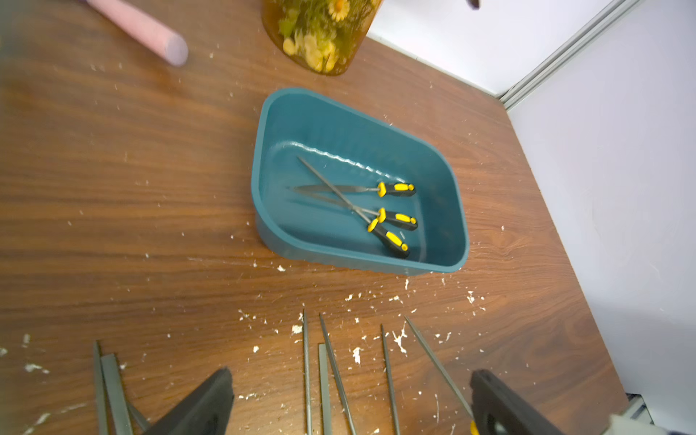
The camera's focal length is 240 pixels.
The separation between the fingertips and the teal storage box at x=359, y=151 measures 11 in.
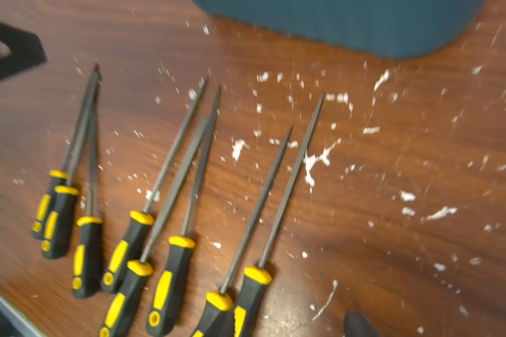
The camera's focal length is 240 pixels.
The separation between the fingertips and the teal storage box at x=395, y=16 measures 6 in.
